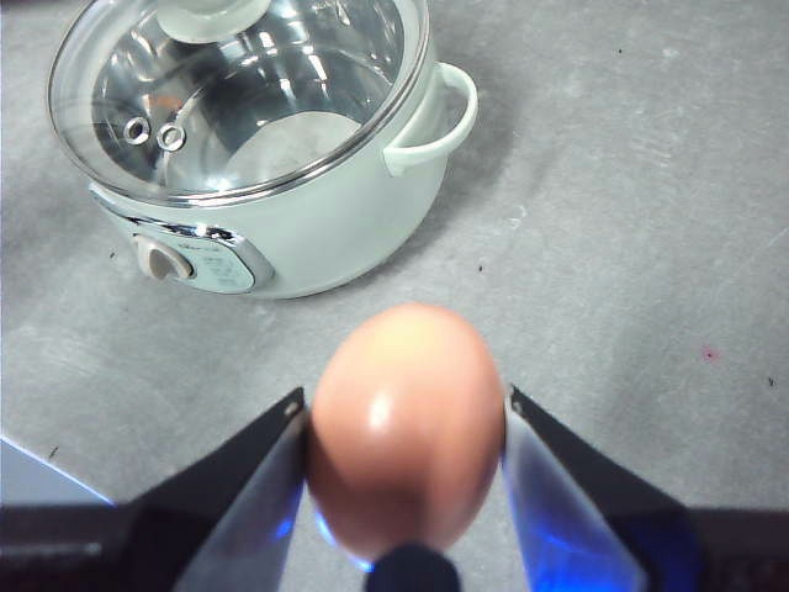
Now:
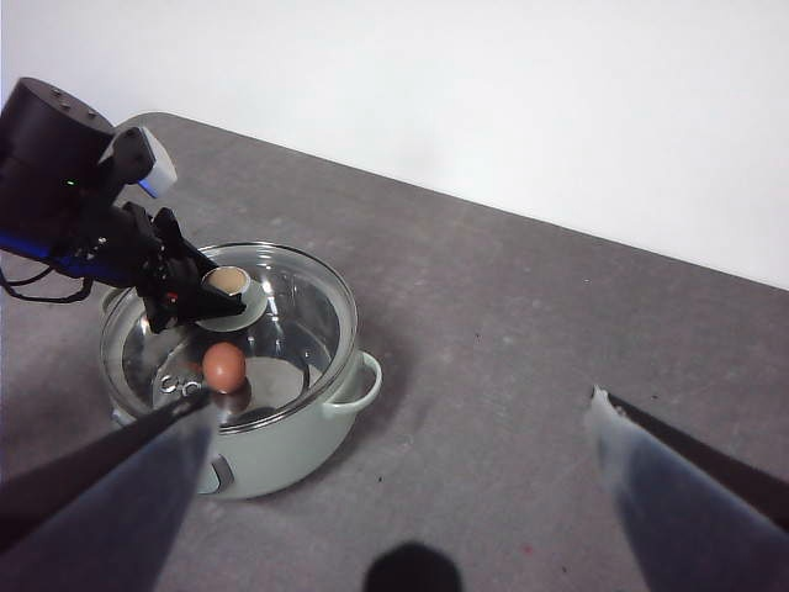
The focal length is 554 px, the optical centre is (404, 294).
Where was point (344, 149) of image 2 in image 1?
out of view
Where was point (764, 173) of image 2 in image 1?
out of view
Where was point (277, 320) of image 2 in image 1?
[311, 49]
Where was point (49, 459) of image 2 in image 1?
[59, 265]
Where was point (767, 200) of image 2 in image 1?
out of view
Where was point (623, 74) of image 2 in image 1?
out of view
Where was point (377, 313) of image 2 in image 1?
[464, 37]
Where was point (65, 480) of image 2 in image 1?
on the gripper
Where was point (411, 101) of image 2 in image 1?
out of view
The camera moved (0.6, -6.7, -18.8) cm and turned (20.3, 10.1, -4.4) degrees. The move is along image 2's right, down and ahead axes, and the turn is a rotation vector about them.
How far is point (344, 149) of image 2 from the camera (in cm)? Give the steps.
In image 1: out of view, so can't triangulate
Depth by eye ≈ 96.6 cm
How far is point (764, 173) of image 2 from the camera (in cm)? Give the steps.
In image 1: out of view, so can't triangulate
Depth by eye ≈ 72.4 cm
